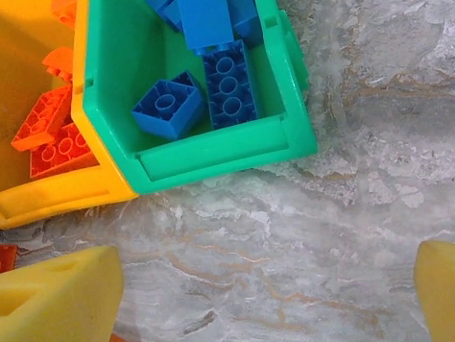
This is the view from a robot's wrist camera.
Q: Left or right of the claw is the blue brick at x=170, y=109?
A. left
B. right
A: A
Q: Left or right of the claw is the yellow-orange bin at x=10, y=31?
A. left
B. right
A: A
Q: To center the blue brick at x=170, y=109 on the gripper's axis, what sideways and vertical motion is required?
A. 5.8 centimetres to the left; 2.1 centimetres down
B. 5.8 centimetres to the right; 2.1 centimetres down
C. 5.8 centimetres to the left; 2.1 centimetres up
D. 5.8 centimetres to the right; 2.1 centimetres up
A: A
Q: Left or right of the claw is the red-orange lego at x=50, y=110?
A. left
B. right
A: A
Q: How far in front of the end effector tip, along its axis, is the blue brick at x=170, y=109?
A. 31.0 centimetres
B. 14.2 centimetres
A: B
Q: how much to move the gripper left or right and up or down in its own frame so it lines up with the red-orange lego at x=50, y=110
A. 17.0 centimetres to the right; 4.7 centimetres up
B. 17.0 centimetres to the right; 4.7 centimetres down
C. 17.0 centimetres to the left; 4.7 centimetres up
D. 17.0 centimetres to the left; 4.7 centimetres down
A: D
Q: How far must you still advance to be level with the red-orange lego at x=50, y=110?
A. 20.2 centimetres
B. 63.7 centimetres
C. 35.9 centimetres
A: A
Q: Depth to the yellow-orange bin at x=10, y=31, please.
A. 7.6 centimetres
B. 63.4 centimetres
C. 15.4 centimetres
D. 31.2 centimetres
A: D
